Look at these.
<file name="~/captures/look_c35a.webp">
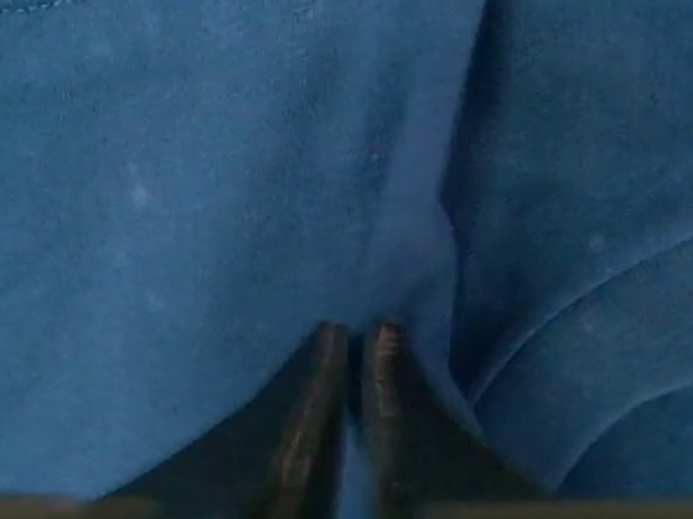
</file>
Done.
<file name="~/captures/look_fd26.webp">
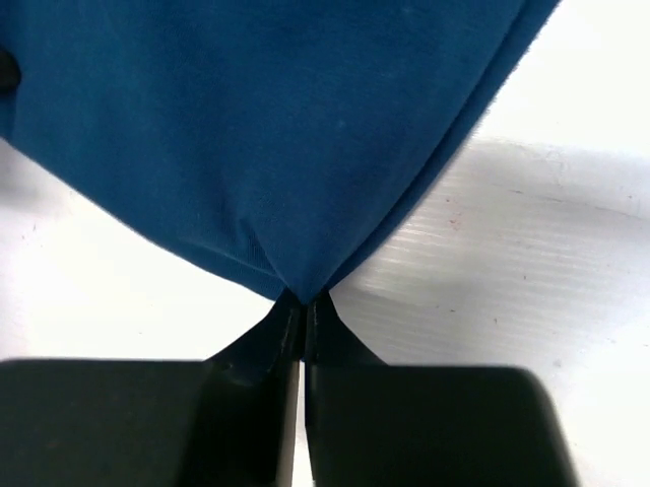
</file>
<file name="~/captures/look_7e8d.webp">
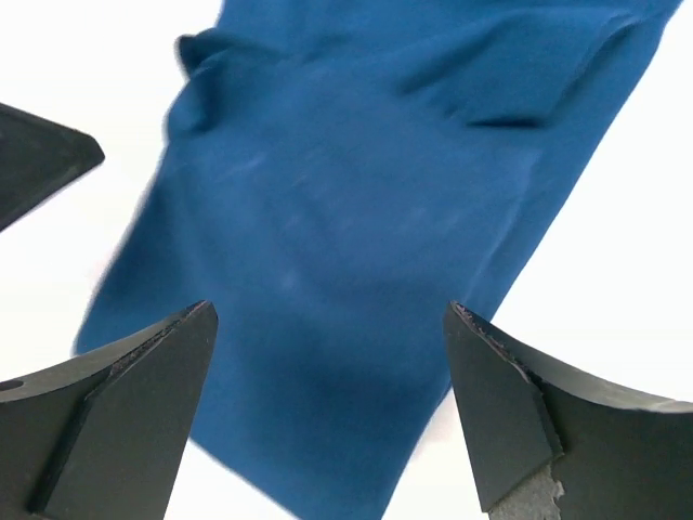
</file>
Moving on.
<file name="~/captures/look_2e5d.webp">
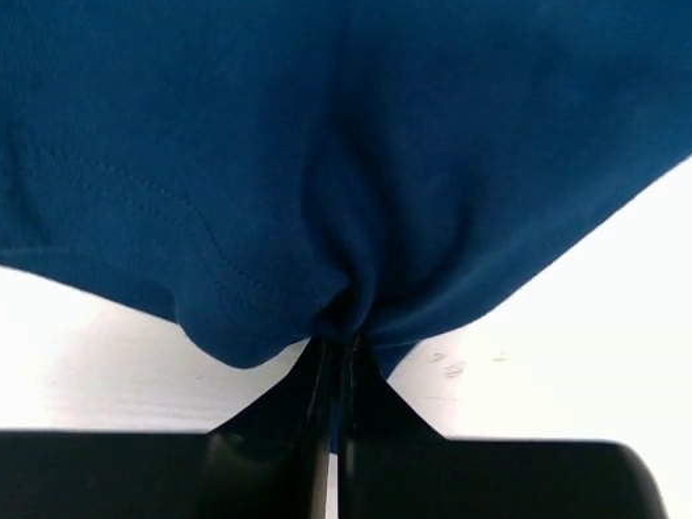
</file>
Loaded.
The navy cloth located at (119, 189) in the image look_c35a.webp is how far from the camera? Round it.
The depth is 6in.
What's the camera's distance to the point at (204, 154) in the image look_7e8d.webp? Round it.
The point at (204, 154) in the image look_7e8d.webp sits about 10in away.
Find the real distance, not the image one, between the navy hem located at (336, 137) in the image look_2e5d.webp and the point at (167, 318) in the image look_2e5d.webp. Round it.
~3in
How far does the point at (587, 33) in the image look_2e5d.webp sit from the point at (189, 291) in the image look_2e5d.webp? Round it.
It's about 4in.
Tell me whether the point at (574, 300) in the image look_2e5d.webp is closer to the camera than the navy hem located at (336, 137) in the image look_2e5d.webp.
No.
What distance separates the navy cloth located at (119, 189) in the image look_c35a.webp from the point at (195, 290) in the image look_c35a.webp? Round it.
I get 1in.
